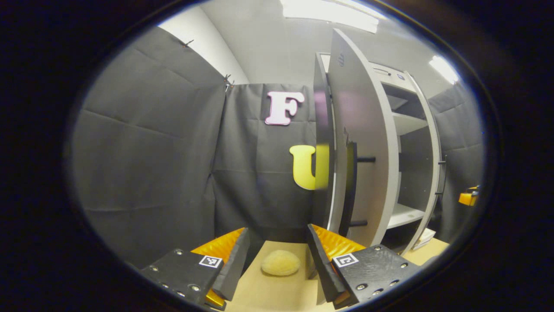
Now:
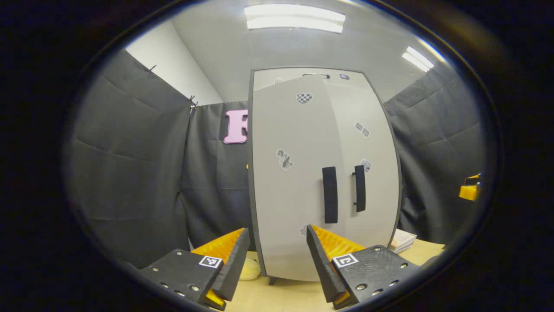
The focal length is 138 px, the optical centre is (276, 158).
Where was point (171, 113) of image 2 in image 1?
[207, 88]
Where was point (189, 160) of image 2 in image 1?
[225, 140]
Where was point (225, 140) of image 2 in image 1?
[266, 121]
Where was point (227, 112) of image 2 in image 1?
[269, 93]
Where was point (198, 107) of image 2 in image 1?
[235, 85]
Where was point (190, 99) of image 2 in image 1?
[226, 77]
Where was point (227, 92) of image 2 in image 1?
[257, 75]
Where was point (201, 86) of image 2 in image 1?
[232, 68]
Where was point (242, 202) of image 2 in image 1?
[282, 188]
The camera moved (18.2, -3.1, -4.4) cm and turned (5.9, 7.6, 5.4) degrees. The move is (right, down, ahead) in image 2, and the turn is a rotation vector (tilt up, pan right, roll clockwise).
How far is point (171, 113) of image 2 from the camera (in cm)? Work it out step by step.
In image 1: (207, 88)
Lens distortion: too large to triangulate
Estimated depth ≈ 80.3 cm
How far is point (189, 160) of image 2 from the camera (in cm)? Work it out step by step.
In image 1: (225, 140)
Lens distortion: too large to triangulate
Estimated depth ≈ 90.6 cm
